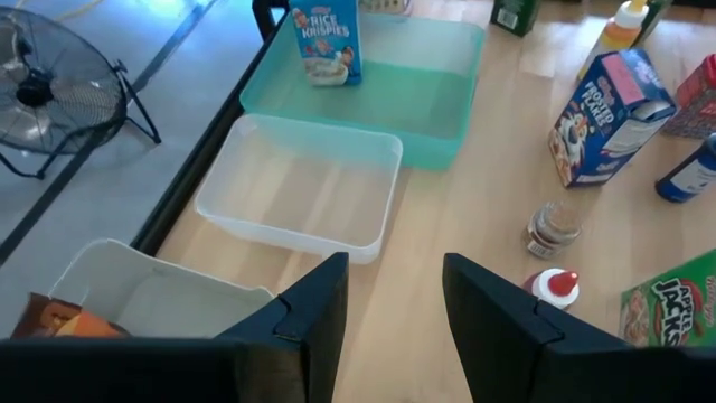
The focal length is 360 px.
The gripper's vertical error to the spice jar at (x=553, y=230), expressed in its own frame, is 75 millimetres down.
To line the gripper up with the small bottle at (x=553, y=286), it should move 125 millimetres right and 85 millimetres down.
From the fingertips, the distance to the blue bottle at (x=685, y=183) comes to 399 millimetres.
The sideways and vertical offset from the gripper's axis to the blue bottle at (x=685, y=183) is 311 millimetres right and 45 millimetres down.
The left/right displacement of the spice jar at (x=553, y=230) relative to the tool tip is 161 millimetres right.
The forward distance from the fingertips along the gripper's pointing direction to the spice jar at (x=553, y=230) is 199 millimetres.
